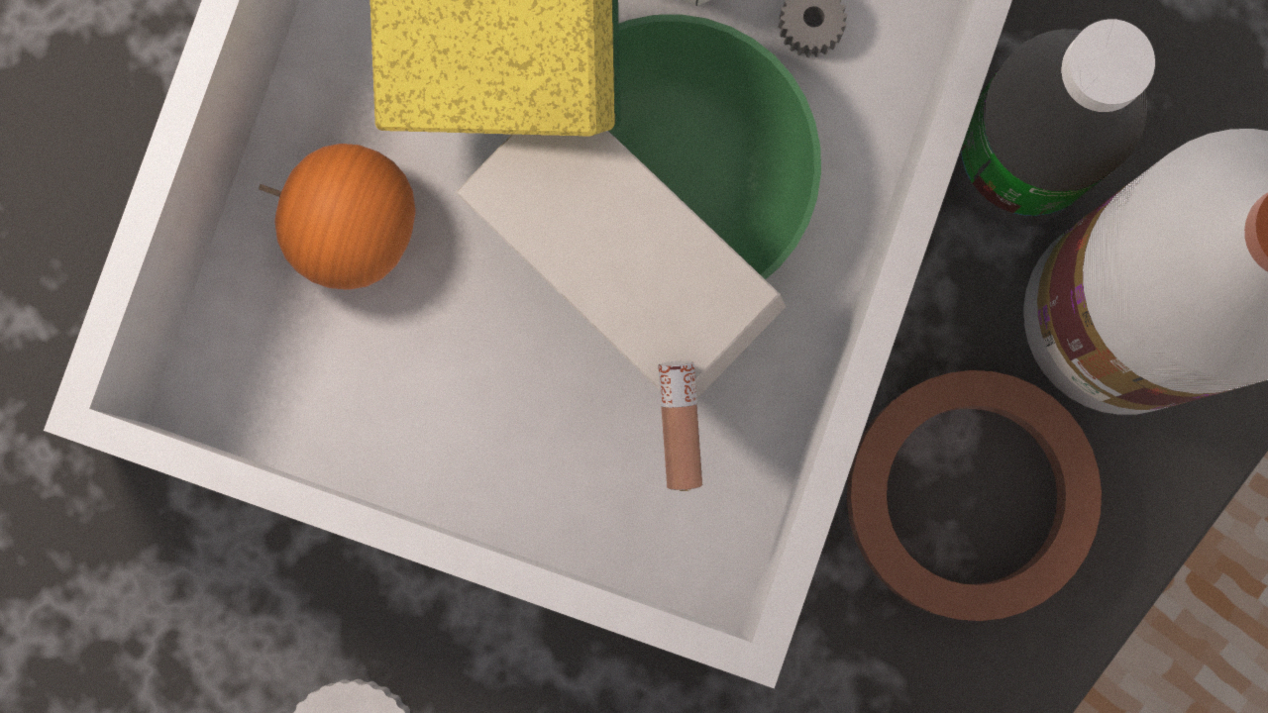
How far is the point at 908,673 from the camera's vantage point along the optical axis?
114.2 centimetres

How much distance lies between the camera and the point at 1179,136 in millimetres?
1159

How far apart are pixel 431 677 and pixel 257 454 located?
0.122 meters

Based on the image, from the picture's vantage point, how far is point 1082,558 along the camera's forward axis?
112.1 cm

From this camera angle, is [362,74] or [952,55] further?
[362,74]

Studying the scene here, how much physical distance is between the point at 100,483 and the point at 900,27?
1.314 ft

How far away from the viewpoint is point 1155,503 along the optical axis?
114.7cm

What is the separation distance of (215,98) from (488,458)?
199mm

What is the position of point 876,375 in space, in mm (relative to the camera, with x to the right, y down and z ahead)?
(94, 7, 1031)

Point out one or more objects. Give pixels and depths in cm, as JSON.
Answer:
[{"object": "box", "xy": [623, 252], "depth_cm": 107.1}, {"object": "battery", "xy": [680, 425], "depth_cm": 104.9}]

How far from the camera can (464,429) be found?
3.764ft

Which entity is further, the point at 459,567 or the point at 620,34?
the point at 620,34

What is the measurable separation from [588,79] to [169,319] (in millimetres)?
216

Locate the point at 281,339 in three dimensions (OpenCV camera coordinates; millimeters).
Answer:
(-153, -8, 1150)

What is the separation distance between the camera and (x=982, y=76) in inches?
40.93

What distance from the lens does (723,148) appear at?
115.2cm

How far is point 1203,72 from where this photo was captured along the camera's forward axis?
1161 millimetres

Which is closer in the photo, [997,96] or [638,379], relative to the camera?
[997,96]
